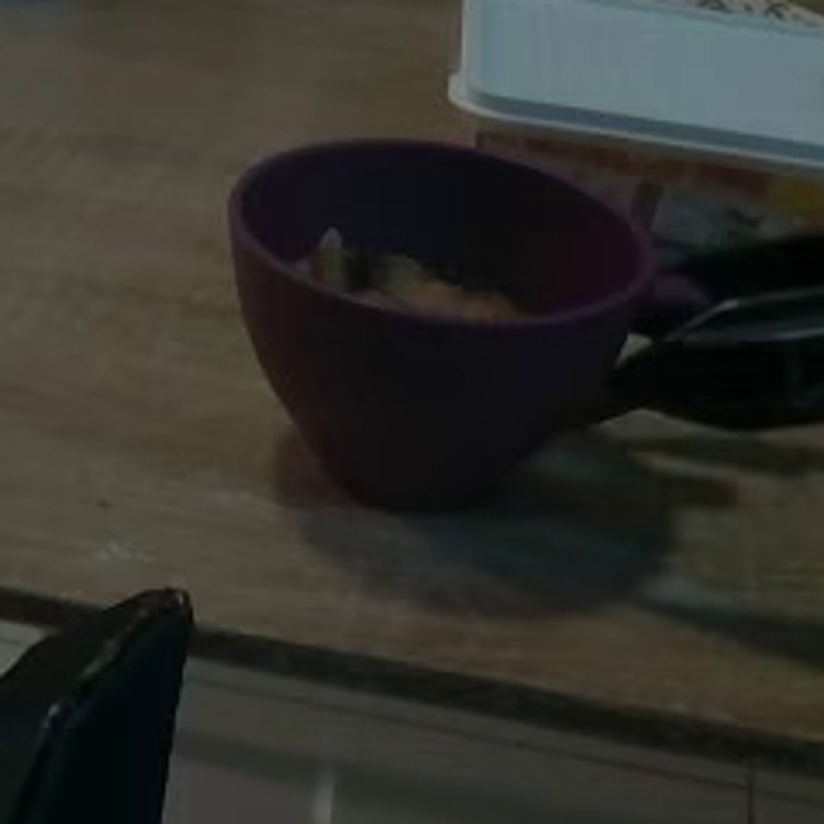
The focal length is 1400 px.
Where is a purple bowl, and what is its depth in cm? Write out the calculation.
Pixel: (415, 405)
Endpoints: (246, 324), (629, 324)
Apparent size = 629 − 246 = 383 px
True size ≈ 8.2 cm
Distance = focal length × true size / apparent size = 1400 × 8.2 / 383 = 30.0 cm
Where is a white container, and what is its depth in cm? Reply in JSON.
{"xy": [736, 129], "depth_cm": 43.5}
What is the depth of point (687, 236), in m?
0.461
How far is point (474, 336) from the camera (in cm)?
27.9
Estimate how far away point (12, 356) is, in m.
0.352
